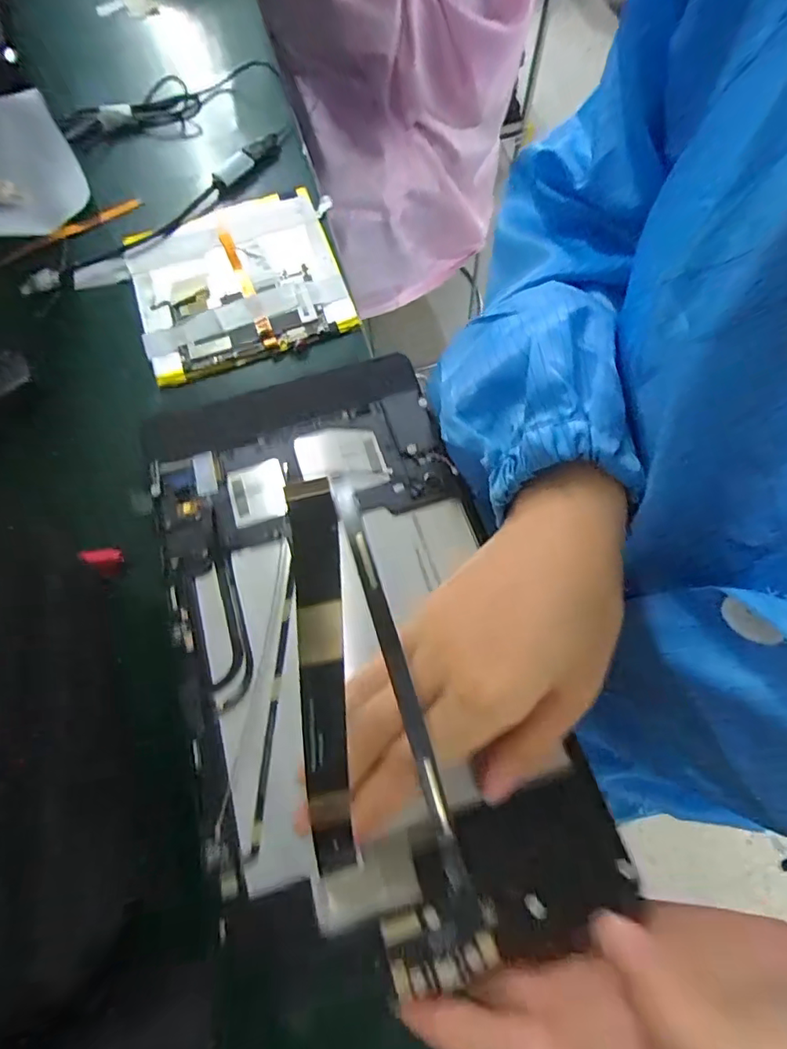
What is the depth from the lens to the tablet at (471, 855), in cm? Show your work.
Edge pixels: (242, 395), (496, 969)
Physical size across the view ≈ 28.2 cm
Size in pixels = √((496 - 242)² + (969 - 395)²) = 628 px
Focal length ≈ 520 px
Depth = focal length × physical size / size in pixels = 520 × 28.2 / 628 = 23.4 cm
